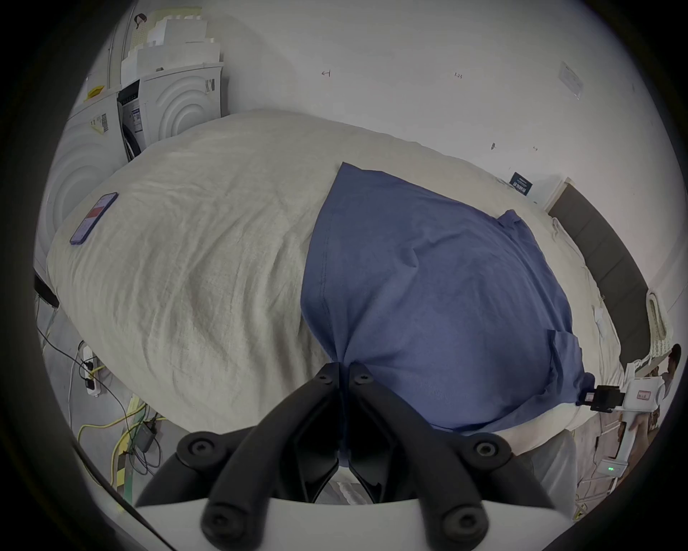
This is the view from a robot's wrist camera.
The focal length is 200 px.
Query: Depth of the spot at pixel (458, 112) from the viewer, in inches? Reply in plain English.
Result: In this image, the depth of the spot at pixel (458, 112) is roughly 28.0 in.
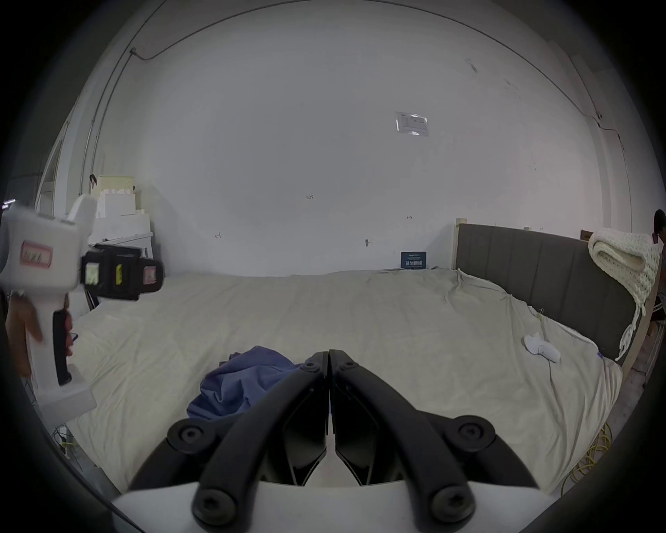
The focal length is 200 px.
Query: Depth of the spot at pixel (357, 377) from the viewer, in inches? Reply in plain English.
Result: In this image, the depth of the spot at pixel (357, 377) is roughly 3.0 in.
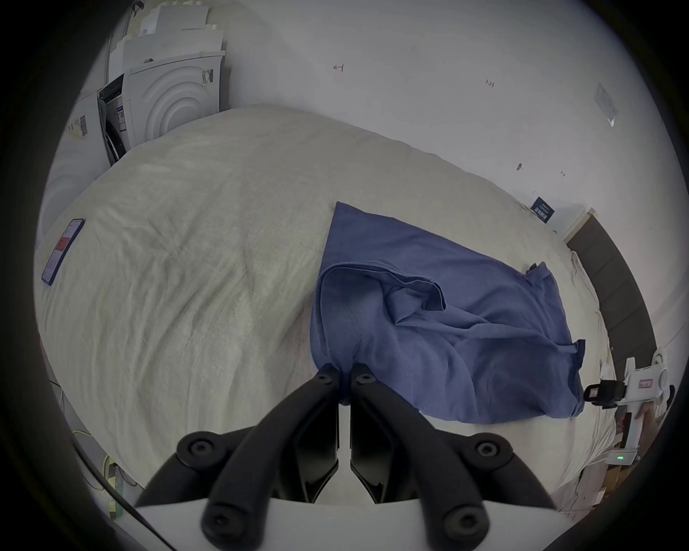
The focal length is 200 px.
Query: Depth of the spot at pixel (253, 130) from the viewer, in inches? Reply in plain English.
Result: In this image, the depth of the spot at pixel (253, 130) is roughly 18.2 in.
